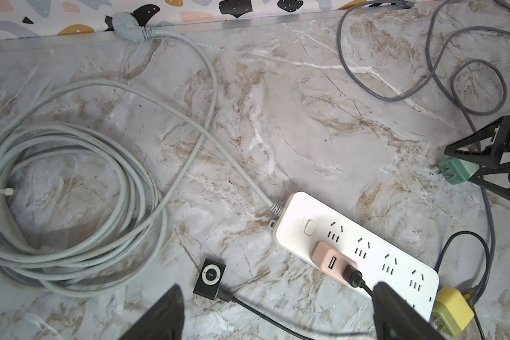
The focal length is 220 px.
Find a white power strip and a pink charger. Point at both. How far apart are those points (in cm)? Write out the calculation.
White power strip: at (394, 258), depth: about 30.6 cm
Pink charger: at (334, 263), depth: about 24.7 cm
Gap in the image plane: about 9.8 cm
Depth gap = 30.6 - 24.7 = 5.9 cm
Straight-line distance = sqrt(gap in the image plane^2 + depth gap^2) = sqrt(9.8^2 + 5.9^2) = 11.4 cm
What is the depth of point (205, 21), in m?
0.387
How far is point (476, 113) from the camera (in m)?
0.415
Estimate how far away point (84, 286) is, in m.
0.274
